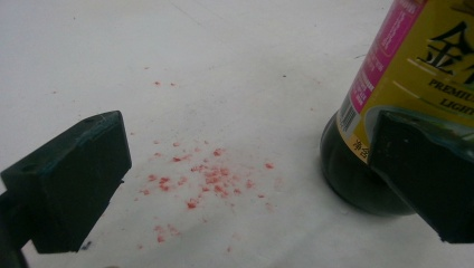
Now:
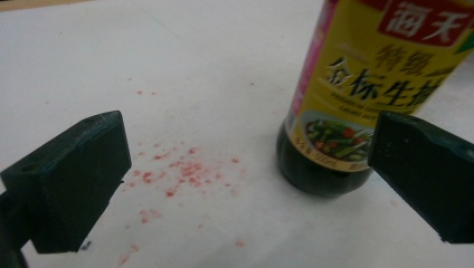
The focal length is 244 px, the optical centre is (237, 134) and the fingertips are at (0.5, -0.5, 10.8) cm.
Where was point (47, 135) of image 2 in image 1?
[53, 130]
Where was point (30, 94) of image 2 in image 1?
[37, 83]
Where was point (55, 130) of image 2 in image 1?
[62, 123]
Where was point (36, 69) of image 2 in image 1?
[45, 58]
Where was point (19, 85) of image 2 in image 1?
[25, 74]
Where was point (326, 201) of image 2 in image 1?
[385, 221]
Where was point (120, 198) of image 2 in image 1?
[132, 208]
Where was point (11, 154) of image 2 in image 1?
[12, 152]
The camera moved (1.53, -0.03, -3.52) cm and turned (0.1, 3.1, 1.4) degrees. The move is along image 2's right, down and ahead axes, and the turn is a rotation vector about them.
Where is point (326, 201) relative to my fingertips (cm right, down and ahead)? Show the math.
In image 1: (385, 221)
Lens distortion: small
Corrected for the turn = (385, 221) rotated by (-0.1, -3.1, -1.4) degrees = (370, 215)
Shift in x = 370 - 326 = 44 px
Pixels from centre = 370 - 237 = 133 px
Depth = (focal length · move right - pixels from centre · move ahead) / shift = (244 · 1.53 - 133 · (-3.52)) / 44 = (373.32 - (-468.16)) / 44 = 841.48 / 44 = 19.1 cm
Right of the camera = (x - centre x) · depth / focal length = (326 - 237) · 19.1 / 244 = 7.0 cm
Down from the camera = (y - centre y) · depth / focal length = (201 - 134) · 19.1 / 244 = 5.2 cm
From the fingertips = (right, down, depth) - fingertips = (7.0, 5.2, 19.1) - (0.5, -0.5, 10.8) = (6.5, 5.7, 8.3) cm
Would the fingertips close on that exact spot? no
